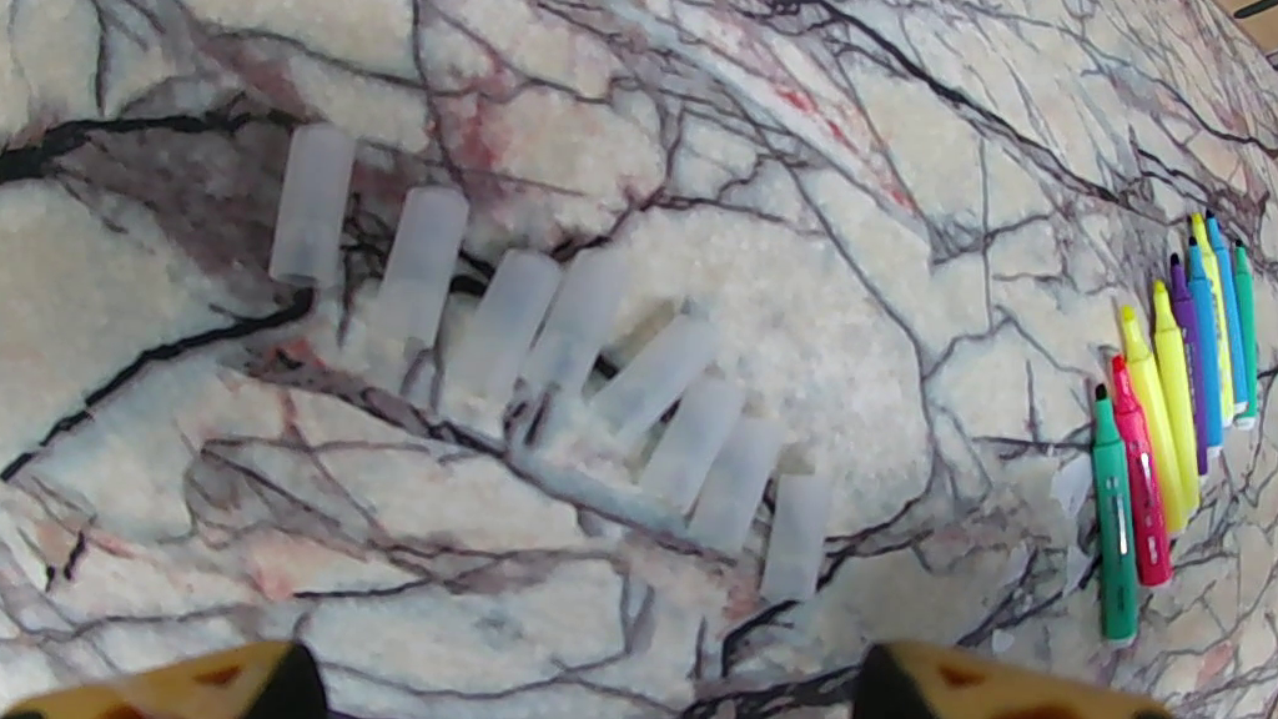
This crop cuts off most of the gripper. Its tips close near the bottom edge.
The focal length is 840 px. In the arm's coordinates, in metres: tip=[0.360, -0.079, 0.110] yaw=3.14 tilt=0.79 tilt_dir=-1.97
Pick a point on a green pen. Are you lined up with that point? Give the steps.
Green pen: at (1111, 482)
Spot straight below the gripper: (388, 570)
Offset right in the image ~ 0.289 m
Offset up in the image ~ 0.005 m
Image right, in the arm's axes = (cos(yaw), sin(yaw)) = (cos(3.14), sin(3.14)) = (-1.000, 0.002)
Image up, in the arm's axes = (-sin(yaw), cos(yaw)) = (-0.002, -1.000)
Move = offset right * image right + offset up * image up = 0.289 * (-1.000, 0.002) + 0.005 * (-0.002, -1.000) = (-0.289, -0.004) m
Goal = tip + move = (0.360, -0.079) + (-0.289, -0.004) = (0.071, -0.083) m
Distance to move = sqrt((-0.289)**2 + (-0.004)**2) = 0.289 m
Lined up (within 0.02 m)? 0.289 >= 0.02, so no
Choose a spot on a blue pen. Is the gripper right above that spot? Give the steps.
Blue pen: at (1199, 282)
Spot straight below the gripper: (388, 570)
Offset right in the image ~ 0.412 m
Offset up in the image ~ 0.103 m
Image right, in the arm's axes = (cos(yaw), sin(yaw)) = (cos(3.14), sin(3.14)) = (-1.000, 0.002)
Image up, in the arm's axes = (-sin(yaw), cos(yaw)) = (-0.002, -1.000)
Move = offset right * image right + offset up * image up = 0.412 * (-1.000, 0.002) + 0.103 * (-0.002, -1.000) = (-0.412, -0.102) m
Goal = tip + move = (0.360, -0.079) + (-0.412, -0.102) = (-0.052, -0.181) m
Distance to move = sqrt((-0.412)**2 + (-0.102)**2) = 0.424 m
Lined up (within 0.02 m)? 0.424 >= 0.02, so no
